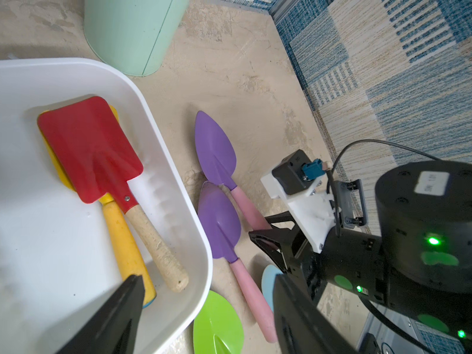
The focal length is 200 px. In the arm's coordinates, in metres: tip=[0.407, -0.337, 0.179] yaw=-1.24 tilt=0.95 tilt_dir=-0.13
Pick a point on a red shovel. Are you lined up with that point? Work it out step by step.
Red shovel: at (82, 132)
Going straight down, the gripper lands at: (141, 265)
Error right in the picture ≈ -0.073 m
Error up in the picture ≈ 0.119 m
Picture right, in the arm's axes = (cos(yaw), sin(yaw)) = (cos(-1.24), sin(-1.24)) = (0.325, -0.946)
Picture up, in the arm's axes = (-sin(yaw), cos(yaw)) = (0.946, 0.325)
Move = error right * picture right + error up * picture up = -0.073 * (0.325, -0.946) + 0.119 * (0.946, 0.325) = (0.089, 0.108) m
Target = tip + move = (0.407, -0.337) + (0.089, 0.108) = (0.496, -0.229) m
Distance to move = sqrt(0.089^2 + 0.108^2) = 0.140 m
Lined up (within 0.02 m)? 0.140 >= 0.02, so no
